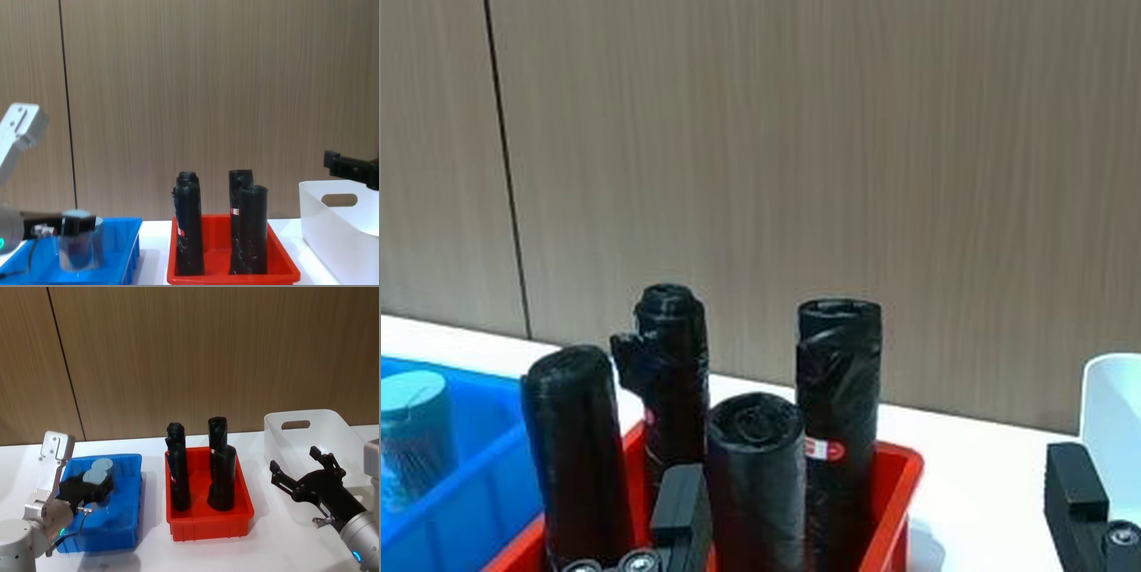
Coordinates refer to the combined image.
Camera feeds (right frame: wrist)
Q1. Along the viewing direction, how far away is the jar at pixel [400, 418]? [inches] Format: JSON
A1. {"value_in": 20.9}

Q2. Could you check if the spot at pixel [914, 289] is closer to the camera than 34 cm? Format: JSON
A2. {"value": false}

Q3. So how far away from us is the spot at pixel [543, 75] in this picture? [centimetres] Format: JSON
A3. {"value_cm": 69.2}

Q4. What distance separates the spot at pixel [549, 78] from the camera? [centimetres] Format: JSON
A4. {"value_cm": 69.1}

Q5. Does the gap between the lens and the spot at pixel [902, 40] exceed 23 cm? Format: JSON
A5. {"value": true}

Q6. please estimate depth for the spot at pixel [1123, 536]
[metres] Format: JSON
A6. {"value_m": 0.139}

